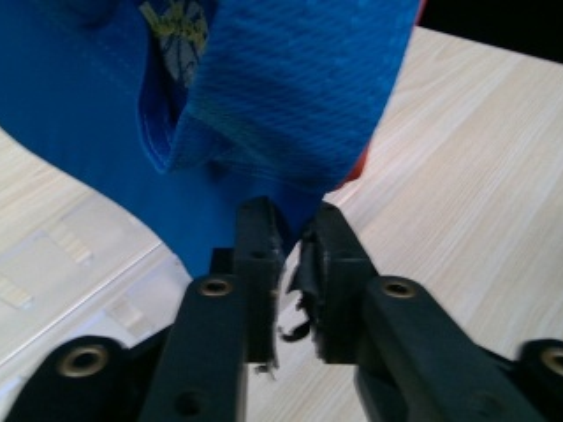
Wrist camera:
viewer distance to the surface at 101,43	131 millimeters.
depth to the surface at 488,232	263 millimeters.
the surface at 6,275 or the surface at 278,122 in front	The surface at 278,122.
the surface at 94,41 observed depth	131 millimeters.
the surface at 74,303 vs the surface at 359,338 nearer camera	The surface at 359,338.
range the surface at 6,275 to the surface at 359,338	183 millimeters.
